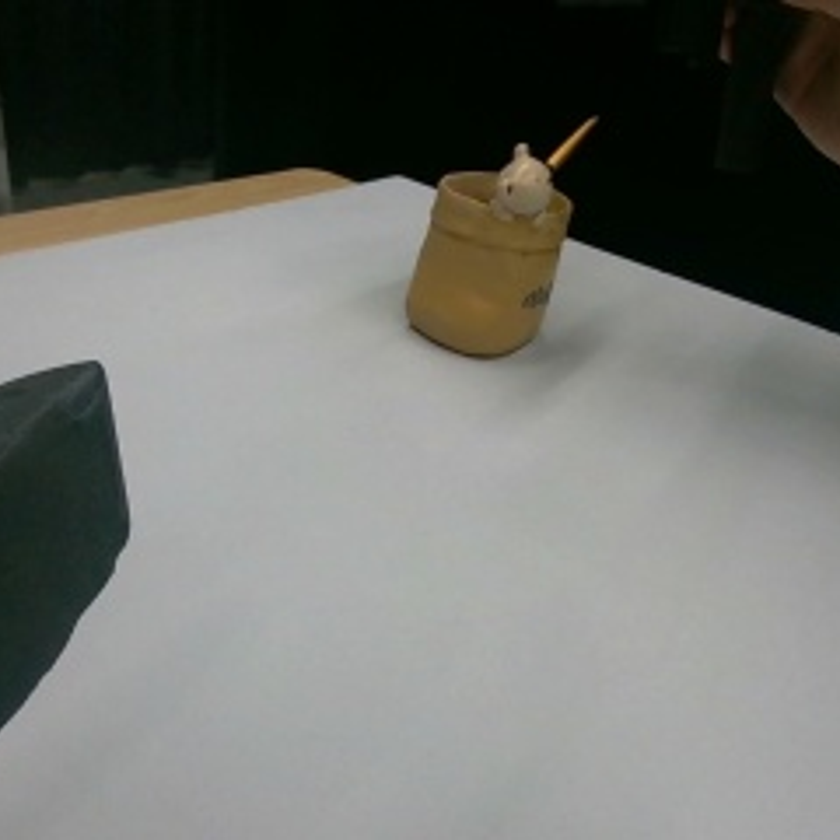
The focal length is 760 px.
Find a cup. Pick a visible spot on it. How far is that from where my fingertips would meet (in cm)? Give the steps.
Where the fingertips would meet: pixel (474, 387), depth: about 10.8 cm
Cup: pixel (488, 264), depth: about 38.0 cm
Forward = object depth - fingertip depth = 38.0 - 10.8 = 27.2 cm
Right of the fingertips: about 1.9 cm
Down from the fingertips: about -7.4 cm
Total distance = sqrt(forward^2 + right^2 + down^2) = sqrt(27.2^2 + 1.9^2 + (-7.4)^2) = 28.3 cm
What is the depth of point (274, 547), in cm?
25.7
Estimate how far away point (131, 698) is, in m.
0.199
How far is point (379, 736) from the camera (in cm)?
20.3
